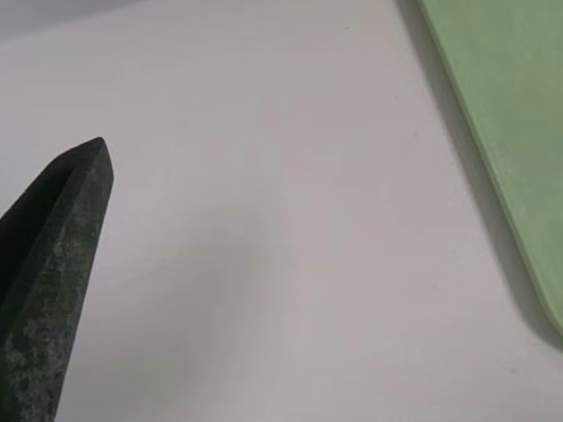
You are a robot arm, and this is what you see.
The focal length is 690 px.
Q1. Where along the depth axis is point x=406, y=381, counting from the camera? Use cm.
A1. 27.3 cm

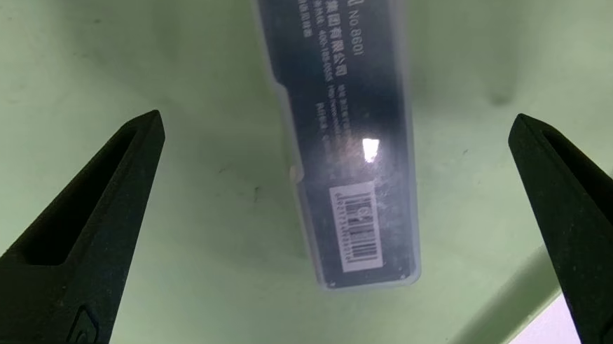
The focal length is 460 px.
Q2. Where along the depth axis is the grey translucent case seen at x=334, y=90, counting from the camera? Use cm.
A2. 11.5 cm

